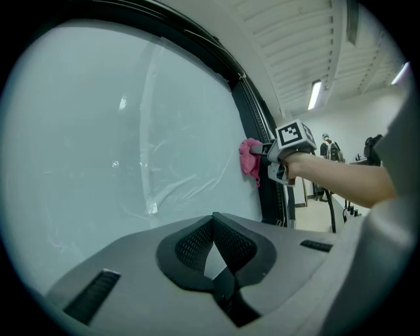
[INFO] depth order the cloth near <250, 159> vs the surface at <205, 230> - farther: the cloth near <250, 159>
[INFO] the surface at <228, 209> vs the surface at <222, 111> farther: the surface at <222, 111>
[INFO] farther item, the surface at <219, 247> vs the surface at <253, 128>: the surface at <253, 128>
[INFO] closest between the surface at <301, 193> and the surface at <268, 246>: the surface at <268, 246>
